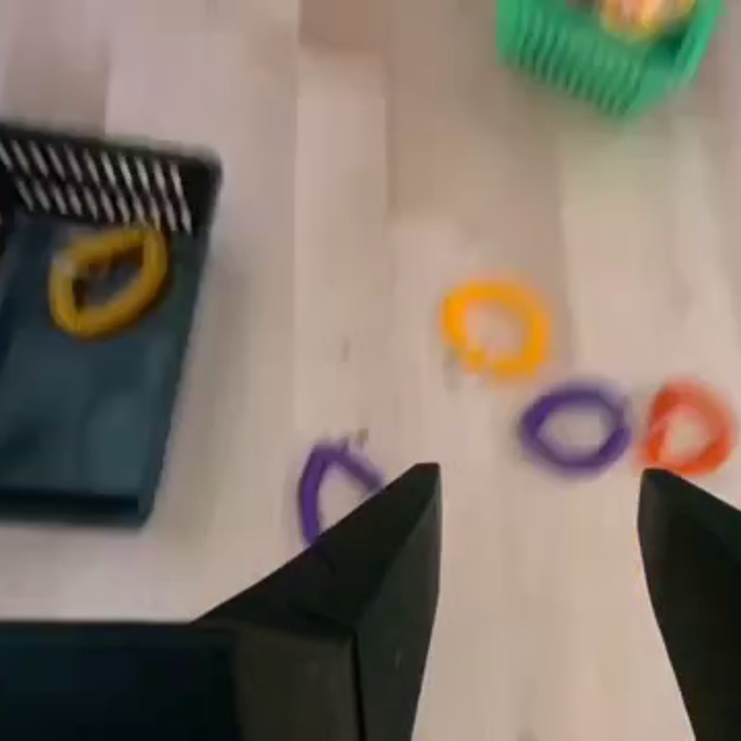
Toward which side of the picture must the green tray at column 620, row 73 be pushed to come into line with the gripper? Left
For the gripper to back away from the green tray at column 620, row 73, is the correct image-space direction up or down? Down
